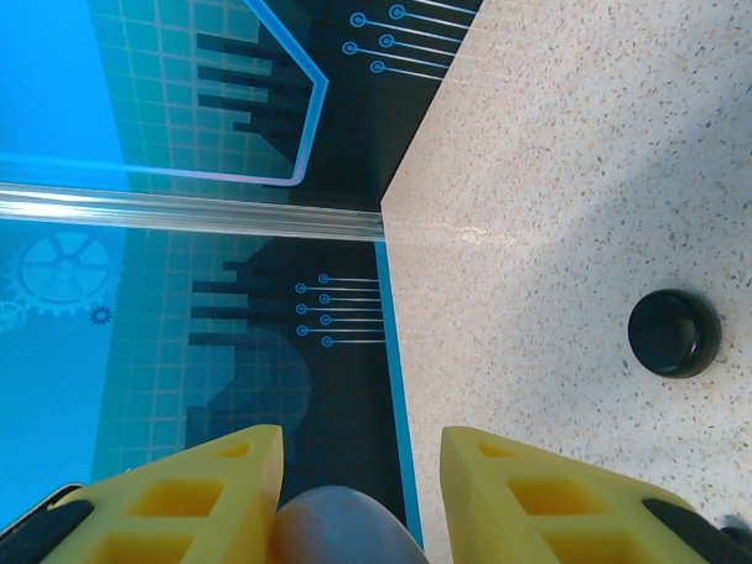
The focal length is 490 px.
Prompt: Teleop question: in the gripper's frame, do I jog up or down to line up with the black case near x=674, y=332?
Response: down

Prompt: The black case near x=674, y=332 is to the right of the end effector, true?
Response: Yes.

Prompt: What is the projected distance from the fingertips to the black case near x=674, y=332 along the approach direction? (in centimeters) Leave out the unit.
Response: 14.8

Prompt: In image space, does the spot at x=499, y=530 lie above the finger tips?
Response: No.

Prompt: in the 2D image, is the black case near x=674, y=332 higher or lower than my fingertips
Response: Higher.

